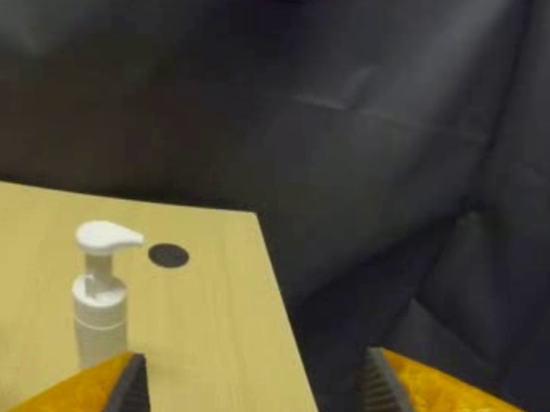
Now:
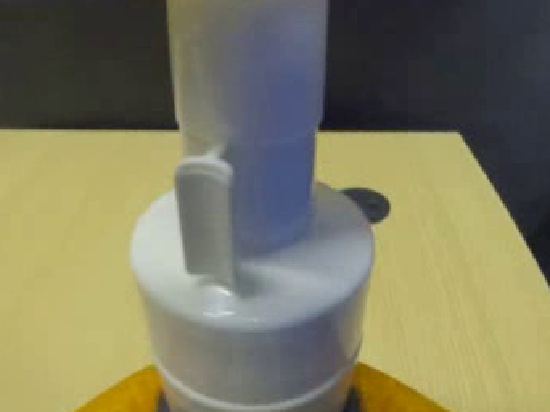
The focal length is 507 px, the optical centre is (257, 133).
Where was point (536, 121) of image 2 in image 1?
[317, 209]
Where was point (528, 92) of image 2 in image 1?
[311, 188]
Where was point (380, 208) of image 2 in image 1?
[180, 259]
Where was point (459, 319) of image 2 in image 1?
[219, 326]
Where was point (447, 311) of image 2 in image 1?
[213, 321]
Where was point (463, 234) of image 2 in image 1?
[235, 279]
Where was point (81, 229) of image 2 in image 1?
out of view
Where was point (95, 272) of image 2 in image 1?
out of view
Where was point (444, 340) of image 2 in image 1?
[207, 336]
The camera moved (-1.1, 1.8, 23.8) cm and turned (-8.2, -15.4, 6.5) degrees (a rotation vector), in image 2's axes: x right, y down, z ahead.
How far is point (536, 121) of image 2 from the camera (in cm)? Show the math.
Same point in image 1: (317, 209)
Lens distortion: too large to triangulate
Estimated depth ~ 55.8 cm
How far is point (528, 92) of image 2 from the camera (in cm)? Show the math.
Same point in image 1: (311, 188)
Lens distortion: too large to triangulate
Estimated depth ~ 53.9 cm
